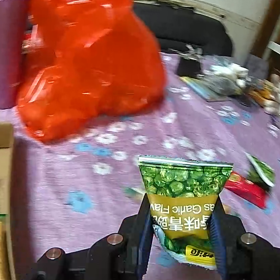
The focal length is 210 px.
What distance is the surface at (38, 209) from the camera at?
A: 7.4 inches
B: 2.4 inches
C: 5.1 inches
D: 3.5 inches
=> A
Which of the surface at (194, 177) and the purple flower-print tablecloth located at (54, 187) is at the front, depth-wise?
A: the purple flower-print tablecloth located at (54, 187)
B: the surface at (194, 177)
=> B
Along the camera's depth axis, how much farther is the surface at (165, 28) than the surface at (108, 211)?
A: 90.3 inches
B: 43.8 inches
=> B
Say how far the purple flower-print tablecloth located at (54, 187) is from the surface at (194, 177).
A: 6.6 inches
B: 2.1 inches
C: 3.7 inches
D: 11.8 inches
=> A
